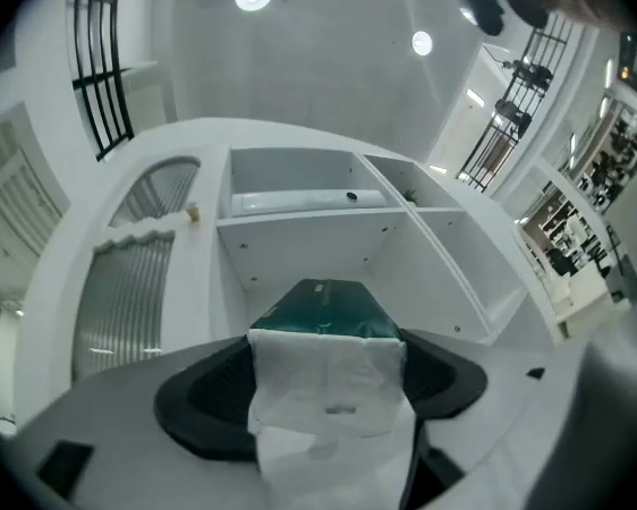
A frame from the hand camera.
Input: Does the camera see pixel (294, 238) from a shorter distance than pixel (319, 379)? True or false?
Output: False
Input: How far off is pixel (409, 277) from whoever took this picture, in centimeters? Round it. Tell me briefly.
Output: About 38 cm from the camera.
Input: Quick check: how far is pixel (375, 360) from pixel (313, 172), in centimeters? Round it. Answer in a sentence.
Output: I'd say 57 cm.
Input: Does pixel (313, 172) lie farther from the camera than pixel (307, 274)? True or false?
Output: True
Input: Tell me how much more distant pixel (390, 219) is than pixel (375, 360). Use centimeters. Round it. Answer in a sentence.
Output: My estimate is 28 cm.
